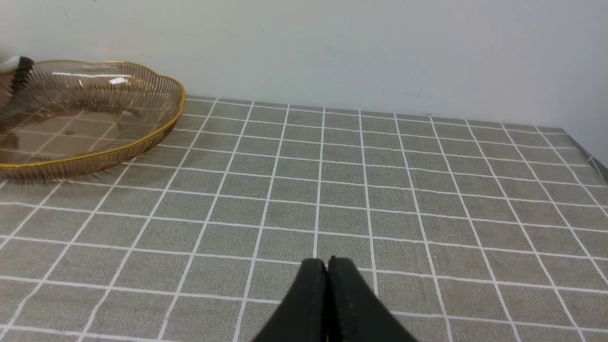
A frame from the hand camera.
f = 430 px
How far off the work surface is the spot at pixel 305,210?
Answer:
0.000 meters
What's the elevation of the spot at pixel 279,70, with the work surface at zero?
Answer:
0.046 meters
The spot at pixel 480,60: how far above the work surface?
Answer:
0.082 meters
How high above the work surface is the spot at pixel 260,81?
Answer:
0.027 meters
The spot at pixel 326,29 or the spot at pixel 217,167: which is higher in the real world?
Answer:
the spot at pixel 326,29
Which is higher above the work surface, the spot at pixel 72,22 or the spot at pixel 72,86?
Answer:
the spot at pixel 72,22
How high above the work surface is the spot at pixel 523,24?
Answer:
0.129 meters
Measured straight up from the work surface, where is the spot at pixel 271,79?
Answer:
0.033 meters
